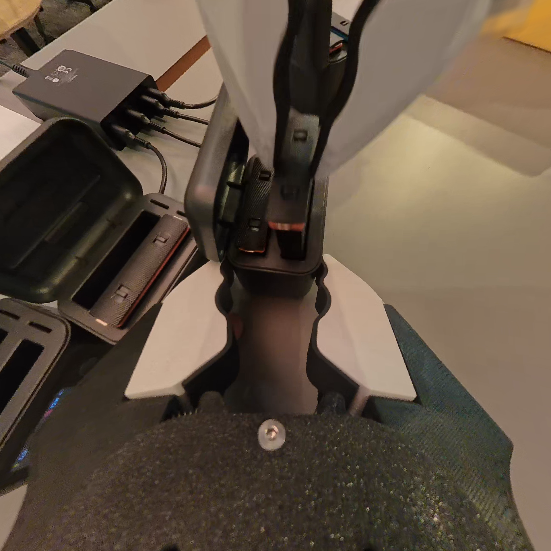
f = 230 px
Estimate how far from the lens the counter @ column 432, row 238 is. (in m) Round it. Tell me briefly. Approximately 0.17 m.
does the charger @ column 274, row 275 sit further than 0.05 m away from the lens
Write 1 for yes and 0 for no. 1
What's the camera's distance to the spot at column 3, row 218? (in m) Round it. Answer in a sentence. The camera is 0.09 m from the spot at column 3, row 218.
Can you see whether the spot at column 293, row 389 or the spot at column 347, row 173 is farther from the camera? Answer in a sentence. The farther one is the spot at column 347, row 173.
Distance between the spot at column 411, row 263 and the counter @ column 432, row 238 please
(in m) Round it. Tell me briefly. About 0.03 m apart.
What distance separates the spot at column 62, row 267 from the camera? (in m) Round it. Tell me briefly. Somewhere near 0.11 m.
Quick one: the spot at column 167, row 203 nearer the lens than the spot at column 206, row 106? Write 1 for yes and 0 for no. 1
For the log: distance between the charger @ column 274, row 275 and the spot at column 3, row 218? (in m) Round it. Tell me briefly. 0.11 m
